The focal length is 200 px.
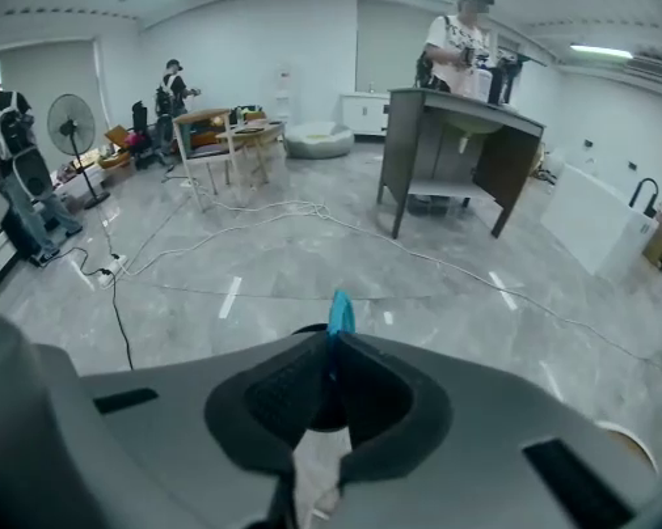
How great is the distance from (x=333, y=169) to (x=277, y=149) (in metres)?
1.197

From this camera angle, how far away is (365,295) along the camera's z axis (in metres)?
0.795

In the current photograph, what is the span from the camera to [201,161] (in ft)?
3.276

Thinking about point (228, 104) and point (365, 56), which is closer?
point (365, 56)

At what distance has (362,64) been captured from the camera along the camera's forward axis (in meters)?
2.162

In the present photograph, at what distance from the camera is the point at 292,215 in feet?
3.982

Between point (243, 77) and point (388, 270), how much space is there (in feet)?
12.412

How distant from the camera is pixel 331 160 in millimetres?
2072

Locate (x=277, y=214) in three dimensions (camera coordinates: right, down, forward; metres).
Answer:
(-0.352, -0.324, 1.227)

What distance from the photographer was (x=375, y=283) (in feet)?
2.746

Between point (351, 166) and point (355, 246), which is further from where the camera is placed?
point (351, 166)

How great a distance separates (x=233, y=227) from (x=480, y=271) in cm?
140.7

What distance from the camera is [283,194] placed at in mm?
1430

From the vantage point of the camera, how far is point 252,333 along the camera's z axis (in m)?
0.672

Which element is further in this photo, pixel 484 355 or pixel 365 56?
pixel 365 56

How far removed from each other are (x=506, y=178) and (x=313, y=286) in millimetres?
1279

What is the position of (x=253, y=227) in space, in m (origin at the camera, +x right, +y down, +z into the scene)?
(-0.467, -0.218, 1.123)
